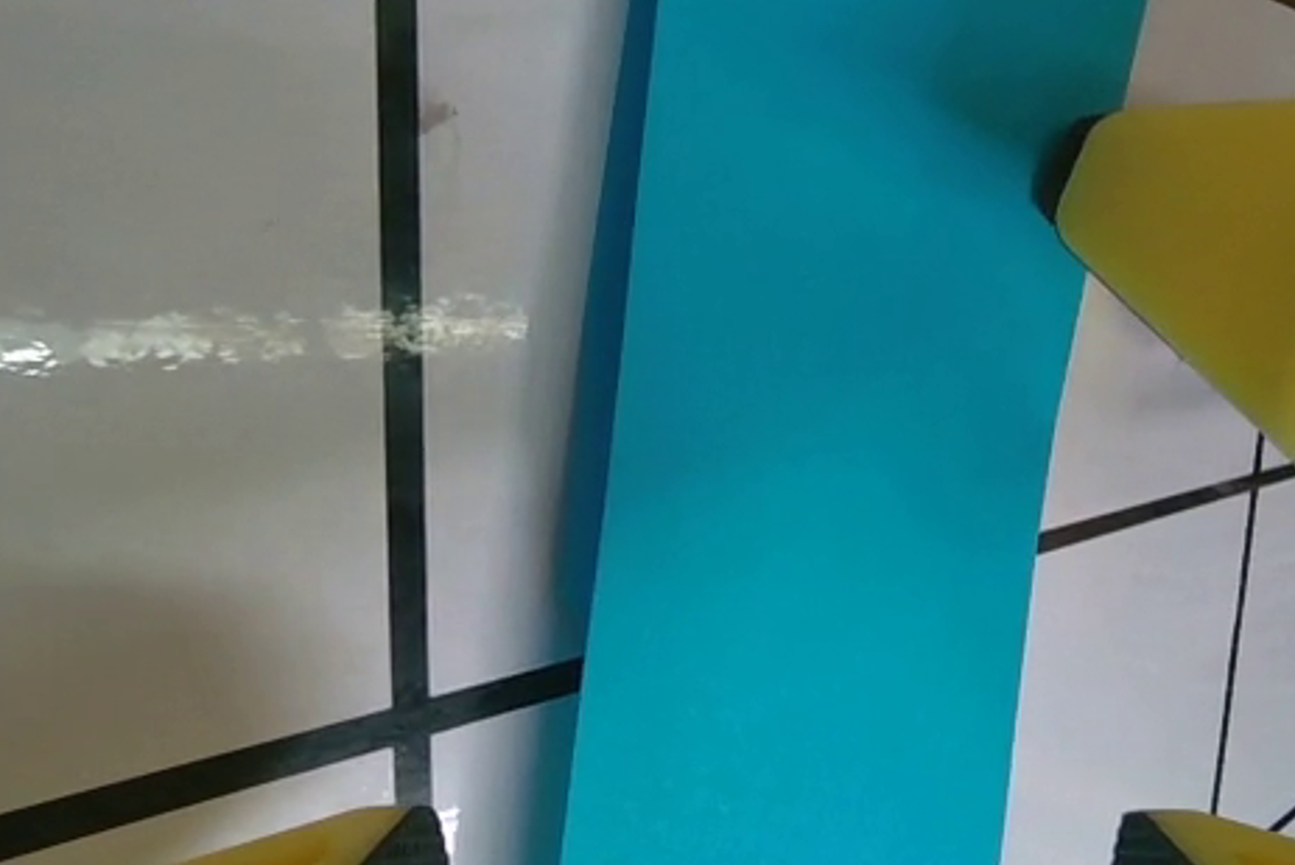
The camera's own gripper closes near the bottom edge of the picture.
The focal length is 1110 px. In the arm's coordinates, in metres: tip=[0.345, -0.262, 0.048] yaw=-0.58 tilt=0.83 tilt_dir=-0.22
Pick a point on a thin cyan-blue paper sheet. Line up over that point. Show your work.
Thin cyan-blue paper sheet: pixel (876, 32)
Going straight down, the gripper lands at: (531, 726)
Error right in the picture ≈ 0.050 m
Error up in the picture ≈ 0.076 m
Picture right, in the arm's axes = (cos(yaw), sin(yaw)) = (cos(-0.58), sin(-0.58)) = (0.836, -0.548)
Picture up, in the arm's axes = (-sin(yaw), cos(yaw)) = (0.548, 0.836)
Move = error right * picture right + error up * picture up = 0.050 * (0.836, -0.548) + 0.076 * (0.548, 0.836) = (0.083, 0.036) m
New position = tip + move = (0.345, -0.262) + (0.083, 0.036) = (0.428, -0.226) m
Distance to move = sqrt(0.083^2 + 0.036^2) = 0.090 m
Lined up before moving (within 0.02 m)? 0.090 >= 0.02, so no
